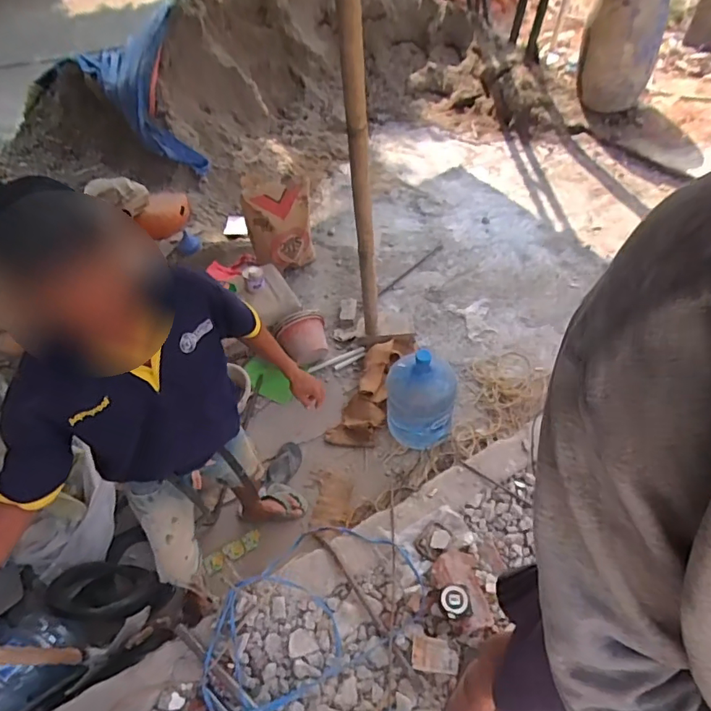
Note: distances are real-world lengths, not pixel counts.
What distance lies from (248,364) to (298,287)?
21.08 inches

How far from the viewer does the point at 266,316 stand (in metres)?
2.211

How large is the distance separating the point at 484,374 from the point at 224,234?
161.7 cm

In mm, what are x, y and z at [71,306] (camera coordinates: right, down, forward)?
(-456, -78, 793)

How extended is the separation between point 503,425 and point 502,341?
1.400 feet

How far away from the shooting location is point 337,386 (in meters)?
2.120

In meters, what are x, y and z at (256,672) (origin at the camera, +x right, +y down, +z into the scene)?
(-0.232, 0.746, 1.163)

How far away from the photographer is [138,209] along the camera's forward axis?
248.4 centimetres

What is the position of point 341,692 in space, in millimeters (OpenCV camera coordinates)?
(-32, 764, 1119)

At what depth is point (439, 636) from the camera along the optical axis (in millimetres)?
1152

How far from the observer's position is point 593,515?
24.9cm

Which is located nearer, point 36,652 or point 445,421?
point 36,652

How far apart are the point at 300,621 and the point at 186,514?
0.388 meters

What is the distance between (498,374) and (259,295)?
42.55 inches

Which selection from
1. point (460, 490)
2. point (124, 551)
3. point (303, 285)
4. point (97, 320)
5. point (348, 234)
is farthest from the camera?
point (348, 234)

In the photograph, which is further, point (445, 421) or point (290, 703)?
point (445, 421)

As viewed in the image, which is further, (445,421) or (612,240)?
(612,240)

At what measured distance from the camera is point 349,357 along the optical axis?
2.193 metres

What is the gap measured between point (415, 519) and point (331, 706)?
46.6 centimetres

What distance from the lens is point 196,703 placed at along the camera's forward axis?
1.133 m

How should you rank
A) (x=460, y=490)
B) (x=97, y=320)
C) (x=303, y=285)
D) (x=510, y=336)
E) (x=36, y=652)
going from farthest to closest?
(x=303, y=285)
(x=510, y=336)
(x=460, y=490)
(x=36, y=652)
(x=97, y=320)

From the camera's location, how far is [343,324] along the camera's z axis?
2321mm

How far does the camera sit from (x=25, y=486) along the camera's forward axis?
2.805ft
